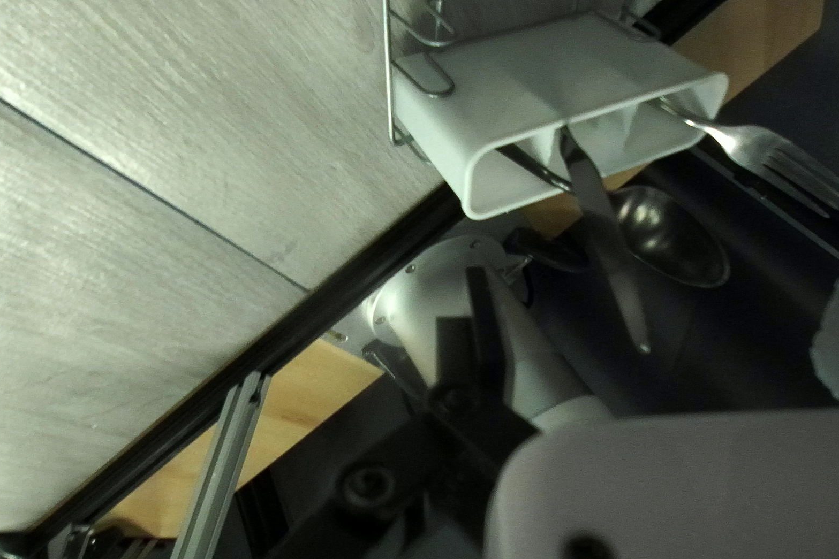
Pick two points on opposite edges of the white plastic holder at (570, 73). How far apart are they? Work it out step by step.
Physical span ≈ 14.4 cm
Edge pixels: (419, 146), (685, 57)
Span in the image = √((685 − 419)² + (146 − 57)²) = 280 px
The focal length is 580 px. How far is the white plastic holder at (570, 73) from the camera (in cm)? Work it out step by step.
Distance from the camera = focal length × physical span / span in the image = 580 × 14.4 / 280 = 29.8 cm
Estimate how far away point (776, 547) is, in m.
0.07
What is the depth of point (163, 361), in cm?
39.6
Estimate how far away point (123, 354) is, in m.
0.37
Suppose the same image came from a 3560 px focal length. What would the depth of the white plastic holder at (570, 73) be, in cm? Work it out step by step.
Distance from the camera = focal length × physical span / span in the image = 3560 × 14.4 / 280 = 183.1 cm
